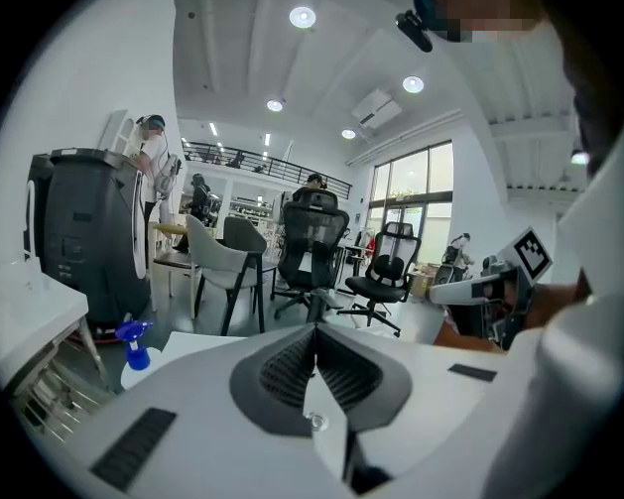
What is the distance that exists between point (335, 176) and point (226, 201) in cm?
451.0

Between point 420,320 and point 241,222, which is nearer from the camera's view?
point 241,222

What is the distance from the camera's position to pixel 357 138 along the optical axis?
538.9 cm

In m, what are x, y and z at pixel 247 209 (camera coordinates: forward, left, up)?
(5.218, 2.393, 1.480)

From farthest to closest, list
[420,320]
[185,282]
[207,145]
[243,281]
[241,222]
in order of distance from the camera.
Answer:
[207,145] > [420,320] > [185,282] > [241,222] > [243,281]

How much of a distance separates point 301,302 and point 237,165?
5827mm

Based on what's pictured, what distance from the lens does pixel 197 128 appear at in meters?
3.936

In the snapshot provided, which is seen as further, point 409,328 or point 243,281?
point 409,328

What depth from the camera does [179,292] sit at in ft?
3.860

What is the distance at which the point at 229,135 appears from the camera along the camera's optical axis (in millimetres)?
4576

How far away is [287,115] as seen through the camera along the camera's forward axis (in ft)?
14.842

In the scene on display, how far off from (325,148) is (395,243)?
584.6 centimetres

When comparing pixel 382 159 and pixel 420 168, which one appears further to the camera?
pixel 382 159

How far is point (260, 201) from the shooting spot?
5597 millimetres

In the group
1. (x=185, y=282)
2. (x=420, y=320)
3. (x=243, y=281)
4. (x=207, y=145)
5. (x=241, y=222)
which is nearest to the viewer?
(x=243, y=281)

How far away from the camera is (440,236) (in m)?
3.238

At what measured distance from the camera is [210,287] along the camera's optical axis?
1.523 m

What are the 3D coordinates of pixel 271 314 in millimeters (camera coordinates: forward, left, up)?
(1302, 378, -611)

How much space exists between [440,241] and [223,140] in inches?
319.75

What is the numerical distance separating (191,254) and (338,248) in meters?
1.204

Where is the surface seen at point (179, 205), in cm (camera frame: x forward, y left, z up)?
(303.7, 342.9, 113.6)

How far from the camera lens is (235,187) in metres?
5.061

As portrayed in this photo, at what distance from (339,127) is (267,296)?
257.46 inches
